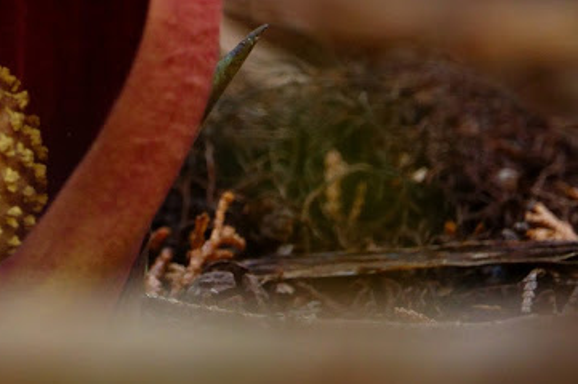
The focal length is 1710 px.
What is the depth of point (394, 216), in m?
0.306
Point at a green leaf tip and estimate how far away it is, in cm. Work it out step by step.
Position in the image: (231, 68)
Opposite edges: (200, 120), (264, 24)
Size in the image = √((264 - 200)² + (120 - 24)²) = 115 px
Real size ≈ 1.5 cm
Depth = focal length × real size / size in the image = 1710 × 1.5 / 115 = 22.3 cm
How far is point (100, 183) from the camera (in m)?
0.182
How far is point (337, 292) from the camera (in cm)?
24.2
